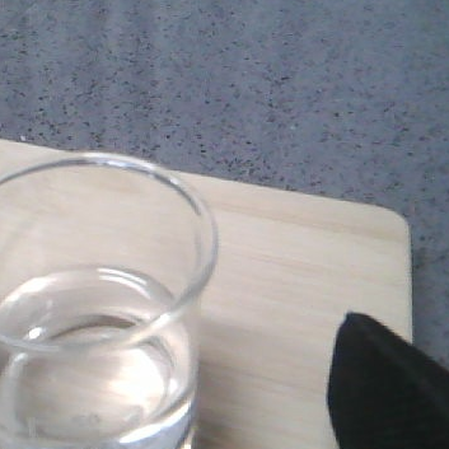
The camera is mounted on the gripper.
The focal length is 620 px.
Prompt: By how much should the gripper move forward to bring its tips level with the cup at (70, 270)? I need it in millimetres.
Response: 25

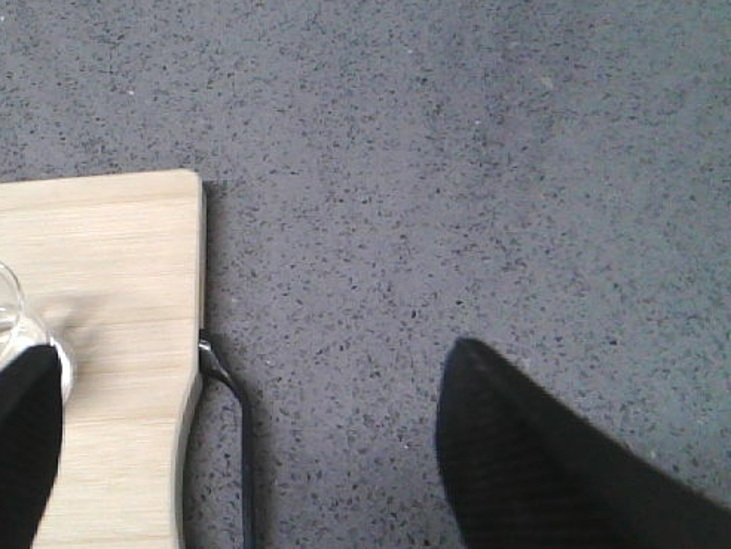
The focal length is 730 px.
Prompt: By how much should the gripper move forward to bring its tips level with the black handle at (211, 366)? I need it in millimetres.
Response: 149

